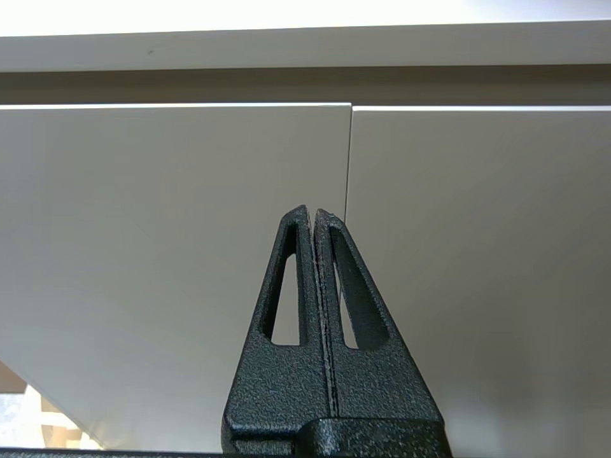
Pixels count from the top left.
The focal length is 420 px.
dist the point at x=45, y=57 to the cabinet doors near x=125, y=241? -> Around 0.168 m, point to point.
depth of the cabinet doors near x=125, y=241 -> I'd say 0.374 m.
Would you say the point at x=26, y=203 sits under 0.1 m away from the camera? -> No
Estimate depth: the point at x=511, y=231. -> About 0.333 m.
